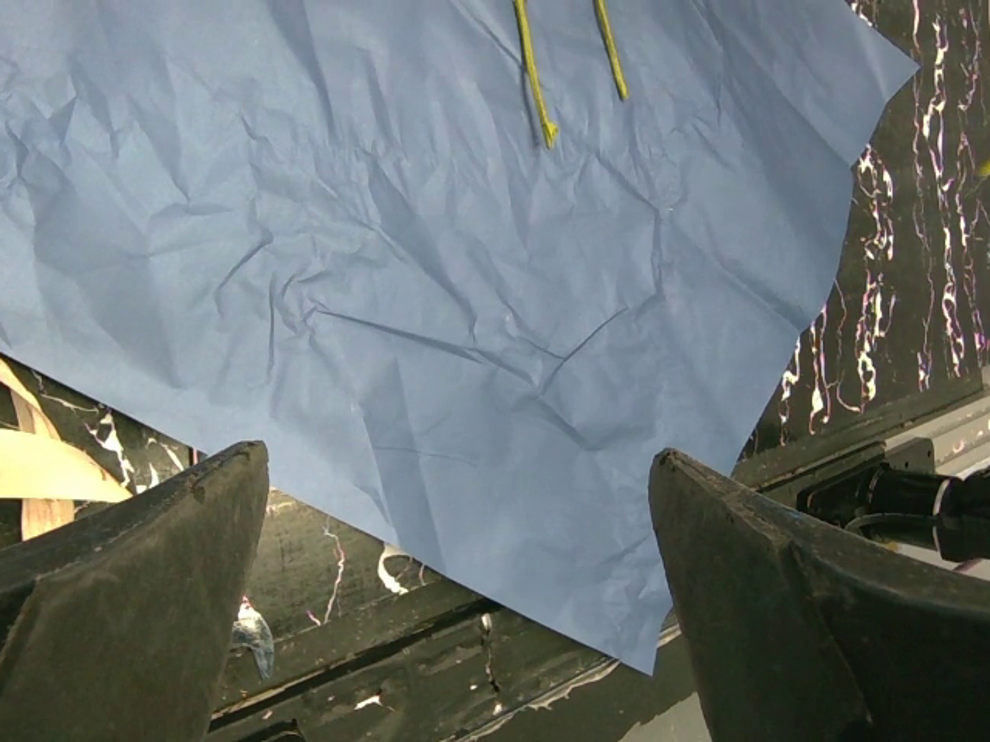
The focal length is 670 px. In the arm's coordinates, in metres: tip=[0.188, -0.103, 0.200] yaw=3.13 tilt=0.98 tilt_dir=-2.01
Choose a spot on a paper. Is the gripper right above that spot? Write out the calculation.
Paper: pixel (229, 201)
Spot straight below the gripper: (251, 411)
Offset right in the image ≈ -0.008 m
Offset up in the image ≈ 0.094 m
Image right, in the arm's axes = (cos(yaw), sin(yaw)) = (cos(3.13), sin(3.13)) = (-1.000, 0.012)
Image up, in the arm's axes = (-sin(yaw), cos(yaw)) = (-0.012, -1.000)
Move = offset right * image right + offset up * image up = -0.008 * (-1.000, 0.012) + 0.094 * (-0.012, -1.000) = (0.007, -0.094) m
Goal = tip + move = (0.188, -0.103) + (0.007, -0.094) = (0.195, -0.197) m
Length of the move = sqrt(0.007^2 + (-0.094)^2) = 0.094 m
Lined up (within 0.02 m)? 0.094 >= 0.02, so no
